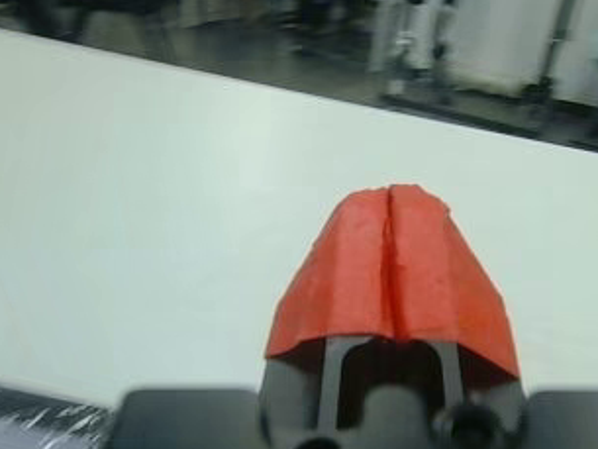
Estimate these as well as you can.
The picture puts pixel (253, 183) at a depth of 45.6 centimeters.
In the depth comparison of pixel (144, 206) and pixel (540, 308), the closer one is pixel (540, 308).
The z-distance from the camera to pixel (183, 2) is 355.2 centimeters.
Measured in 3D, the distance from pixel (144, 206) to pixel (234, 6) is 372.1 centimeters.
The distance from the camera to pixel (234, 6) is 386.5 centimeters.
